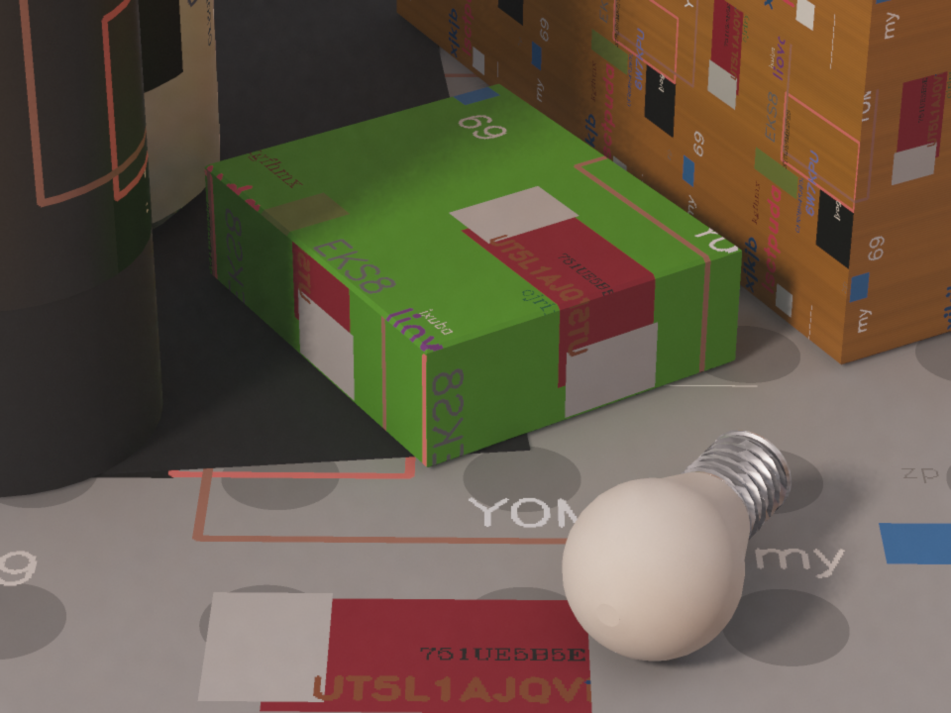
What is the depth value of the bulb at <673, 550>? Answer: 46.0 centimeters.
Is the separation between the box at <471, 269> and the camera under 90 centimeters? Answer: Yes.
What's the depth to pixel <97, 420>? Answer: 51.9 centimeters.
